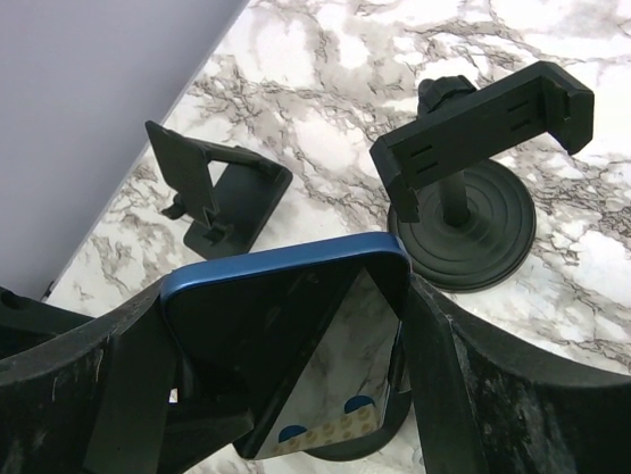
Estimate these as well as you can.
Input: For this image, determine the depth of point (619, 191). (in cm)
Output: Roughly 32.5 centimeters from the viewpoint.
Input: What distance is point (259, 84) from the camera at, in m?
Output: I'd say 0.473 meters.
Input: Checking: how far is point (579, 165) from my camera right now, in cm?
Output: 33.9 centimeters, roughly.
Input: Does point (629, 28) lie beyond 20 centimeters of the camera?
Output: Yes
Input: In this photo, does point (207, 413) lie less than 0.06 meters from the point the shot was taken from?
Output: No
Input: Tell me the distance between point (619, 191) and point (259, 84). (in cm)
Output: roughly 34.4 centimeters
